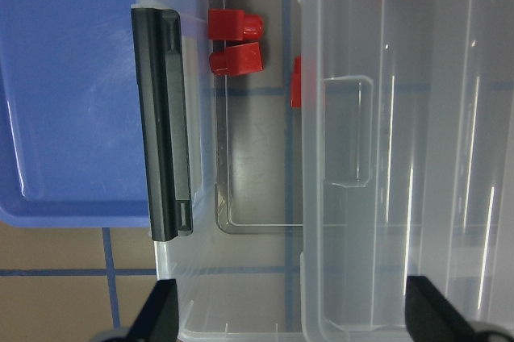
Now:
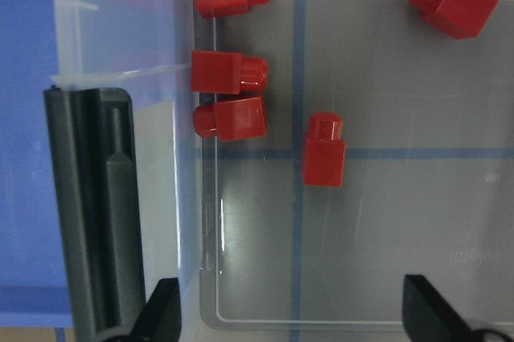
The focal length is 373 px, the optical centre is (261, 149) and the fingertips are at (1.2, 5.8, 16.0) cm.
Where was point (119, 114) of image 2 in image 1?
[173, 27]
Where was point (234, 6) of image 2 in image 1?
out of view
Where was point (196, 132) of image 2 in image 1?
[211, 71]
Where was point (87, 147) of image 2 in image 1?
[157, 42]
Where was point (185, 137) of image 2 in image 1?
[204, 74]
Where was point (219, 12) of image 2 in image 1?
out of view
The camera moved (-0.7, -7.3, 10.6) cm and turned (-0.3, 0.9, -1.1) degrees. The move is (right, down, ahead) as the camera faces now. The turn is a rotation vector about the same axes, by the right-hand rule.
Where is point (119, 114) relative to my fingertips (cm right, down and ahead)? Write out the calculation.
Match in image 1: (173, 27)
Lens distortion: small
Without the rotation = (173, 27) rotated by (0.3, -0.9, 1.1) degrees = (169, 23)
Shift in y = 23 − 114 = -91 px
Pixels from centre = 23 − 149 = -126 px
Depth = (focal length × move down − pixels from centre × move ahead) / shift = (373 × (-7.3) − (-126) × 10.6) / (-91) = (-2722.9 − (-1335.6)) / (-91) = -1387.3 / (-91) = 15.2 cm
Right of the camera = (x − centre x) × depth / focal length = (119 − 261) × 15.2 / 373 = -5.8 cm
Down from the camera = (y − centre y) × depth / focal length = (114 − 149) × 15.2 / 373 = -1.4 cm
From the fingertips = (right, down, depth) − fingertips = (-5.8, -1.4, 15.2) − (1.2, 5.8, 16.0) = (-7.0, -7.2, -0.8) cm
Would the fingertips close on that exact spot? no
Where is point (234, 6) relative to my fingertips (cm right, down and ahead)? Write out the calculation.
Match in image 1: out of view, so can't triangulate
Estimated depth ≈ 26.5 cm
Right of the camera = (x − centre x) × depth / focal length = (234 − 261) × 26.5 / 373 = -1.9 cm
Down from the camera = (y − centre y) × depth / focal length = (6 − 149) × 26.5 / 373 = -10.2 cm
From the fingertips = (right, down, depth) − fingertips = (-1.9, -10.2, 26.5) − (1.2, 5.8, 16.0) = (-3.1, -16.0, 10.5) cm
Would the fingertips close on that exact spot? no
